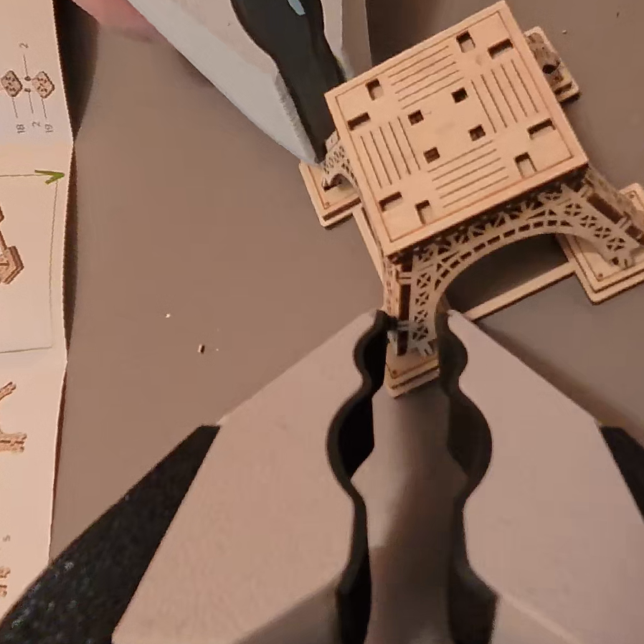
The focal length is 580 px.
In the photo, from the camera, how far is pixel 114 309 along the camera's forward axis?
0.209 m

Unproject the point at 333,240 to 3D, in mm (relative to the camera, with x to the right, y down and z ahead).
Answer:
(6, -24, 183)

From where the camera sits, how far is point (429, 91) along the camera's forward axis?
13.6 centimetres

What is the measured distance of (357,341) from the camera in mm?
120

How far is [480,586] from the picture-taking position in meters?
0.065

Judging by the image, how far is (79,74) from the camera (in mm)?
255

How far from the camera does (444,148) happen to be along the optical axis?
0.130m

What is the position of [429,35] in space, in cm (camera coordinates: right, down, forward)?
(3.7, -9.2, 19.4)

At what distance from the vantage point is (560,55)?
0.172 meters

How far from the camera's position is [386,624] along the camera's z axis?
13.9cm

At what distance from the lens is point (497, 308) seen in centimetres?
15.3
